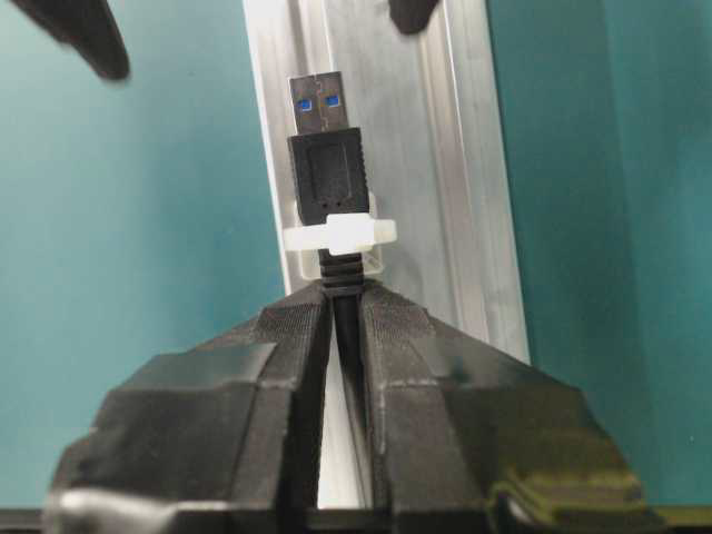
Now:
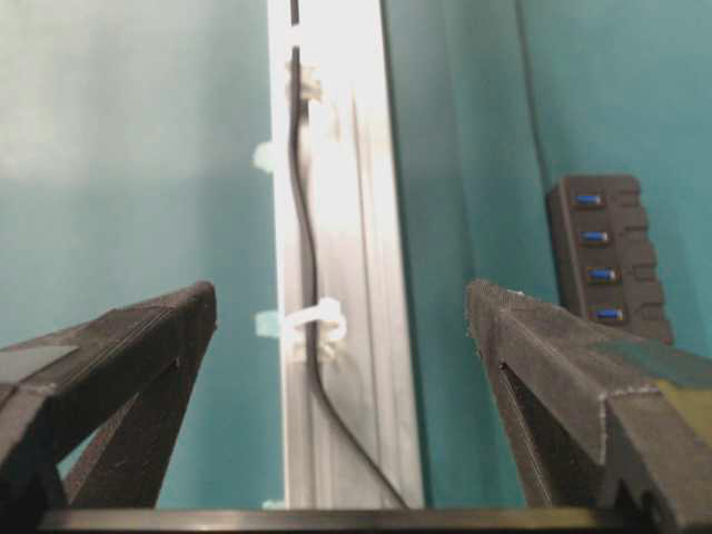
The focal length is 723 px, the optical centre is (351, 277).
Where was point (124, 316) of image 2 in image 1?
on the gripper
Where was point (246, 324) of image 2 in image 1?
out of view
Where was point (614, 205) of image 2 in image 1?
out of view
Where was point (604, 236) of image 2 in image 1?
out of view
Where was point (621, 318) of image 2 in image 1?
out of view
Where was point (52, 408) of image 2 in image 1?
on the gripper
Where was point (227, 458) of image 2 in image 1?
out of view
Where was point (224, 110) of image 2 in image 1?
[175, 251]
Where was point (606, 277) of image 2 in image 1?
out of view
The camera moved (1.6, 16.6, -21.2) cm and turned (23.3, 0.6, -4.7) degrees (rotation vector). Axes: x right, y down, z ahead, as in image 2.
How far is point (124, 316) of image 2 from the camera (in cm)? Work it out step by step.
In image 1: it moves with the camera, so can't triangulate
Depth ≈ 11.9 cm
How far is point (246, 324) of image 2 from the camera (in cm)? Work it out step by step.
In image 1: out of view, so can't triangulate
Depth ≈ 36.7 cm
